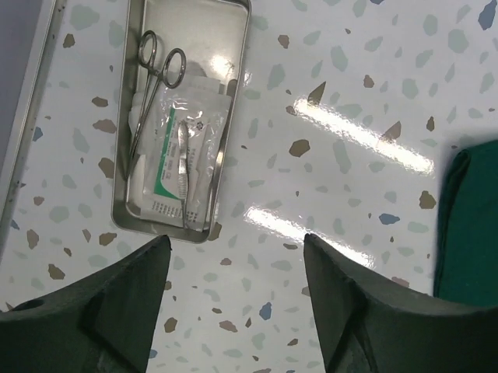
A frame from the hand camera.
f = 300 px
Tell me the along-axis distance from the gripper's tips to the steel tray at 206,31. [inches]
7.0
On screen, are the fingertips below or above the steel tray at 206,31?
below
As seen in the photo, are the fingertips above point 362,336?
yes
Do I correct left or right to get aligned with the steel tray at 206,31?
left
